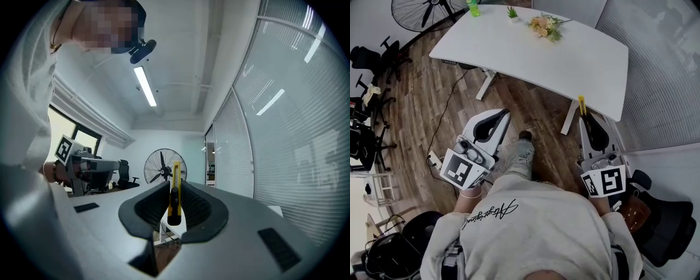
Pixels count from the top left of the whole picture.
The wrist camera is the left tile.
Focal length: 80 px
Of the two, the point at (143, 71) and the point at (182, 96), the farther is the point at (182, 96).
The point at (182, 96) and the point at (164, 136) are 5.4 feet apart.
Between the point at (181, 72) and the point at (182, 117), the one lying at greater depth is the point at (182, 117).
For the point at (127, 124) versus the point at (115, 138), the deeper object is the point at (127, 124).
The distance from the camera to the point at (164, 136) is 10.4 feet.
